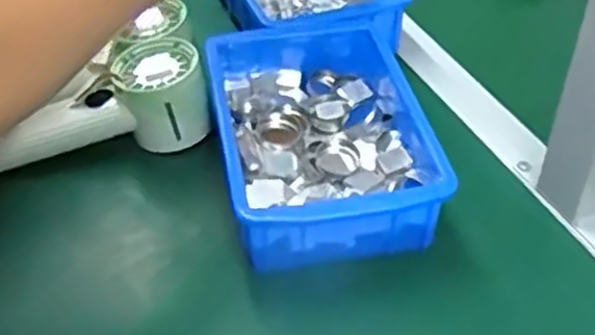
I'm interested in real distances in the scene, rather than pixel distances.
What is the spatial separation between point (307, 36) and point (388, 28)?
80 millimetres

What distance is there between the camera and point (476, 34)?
159.9cm

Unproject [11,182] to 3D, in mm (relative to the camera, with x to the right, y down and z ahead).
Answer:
(-201, 10, 539)

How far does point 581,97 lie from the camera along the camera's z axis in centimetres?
45.1

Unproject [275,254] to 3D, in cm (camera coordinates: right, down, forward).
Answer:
(-1.3, 5.3, 46.7)

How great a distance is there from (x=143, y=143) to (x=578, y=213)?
0.31 meters

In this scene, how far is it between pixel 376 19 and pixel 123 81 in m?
0.21

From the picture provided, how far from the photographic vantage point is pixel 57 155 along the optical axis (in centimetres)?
54.9

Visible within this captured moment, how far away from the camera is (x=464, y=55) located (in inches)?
63.70

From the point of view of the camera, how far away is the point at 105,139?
21.91 inches

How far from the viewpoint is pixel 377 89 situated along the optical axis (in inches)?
22.98

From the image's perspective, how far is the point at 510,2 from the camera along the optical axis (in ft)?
5.07

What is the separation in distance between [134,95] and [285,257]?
0.16 meters

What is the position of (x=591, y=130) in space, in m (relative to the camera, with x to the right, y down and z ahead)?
(0.180, -0.023, 0.453)

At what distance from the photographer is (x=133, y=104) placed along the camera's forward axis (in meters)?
0.54

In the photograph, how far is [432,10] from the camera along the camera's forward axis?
1.75 m
